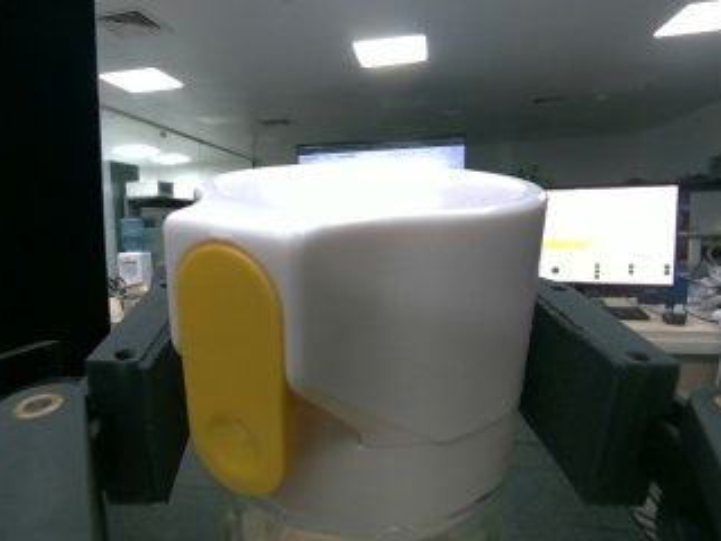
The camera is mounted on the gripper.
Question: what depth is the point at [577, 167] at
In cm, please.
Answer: Approximately 606.1 cm

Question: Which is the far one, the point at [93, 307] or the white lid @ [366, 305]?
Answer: The point at [93, 307]

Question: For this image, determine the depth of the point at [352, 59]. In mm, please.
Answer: Approximately 4104 mm

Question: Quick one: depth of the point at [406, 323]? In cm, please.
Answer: Approximately 6.1 cm

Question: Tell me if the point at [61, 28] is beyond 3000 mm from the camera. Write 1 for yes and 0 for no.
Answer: 0

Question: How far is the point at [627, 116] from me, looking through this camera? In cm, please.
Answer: Approximately 571.4 cm

